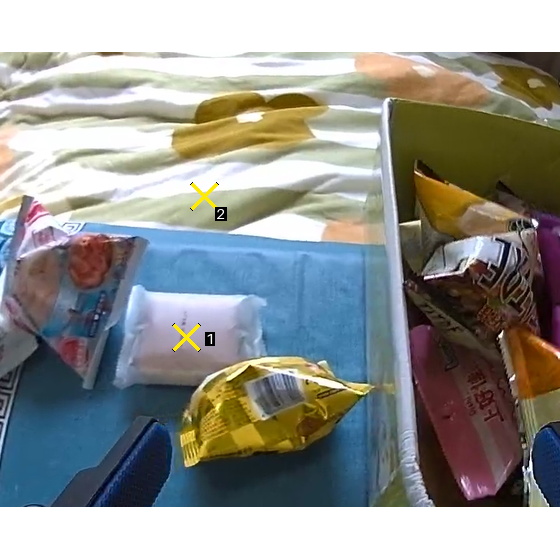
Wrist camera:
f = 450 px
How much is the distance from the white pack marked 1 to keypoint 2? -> about 41.0 centimeters
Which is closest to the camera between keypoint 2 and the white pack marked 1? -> the white pack marked 1
